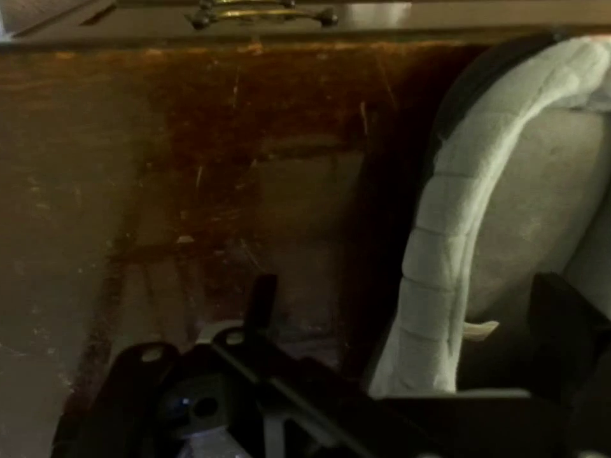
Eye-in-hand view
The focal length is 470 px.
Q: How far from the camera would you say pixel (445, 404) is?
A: About 9.2 cm.
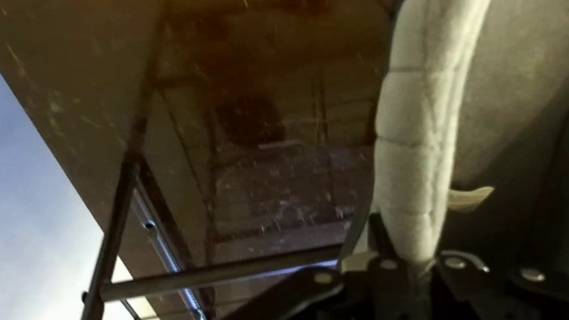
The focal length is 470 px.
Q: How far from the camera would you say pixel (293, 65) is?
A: About 39.7 cm.
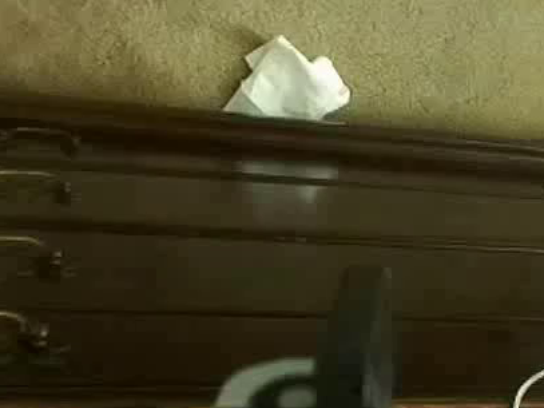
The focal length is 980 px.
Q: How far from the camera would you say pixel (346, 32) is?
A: About 120.8 cm.
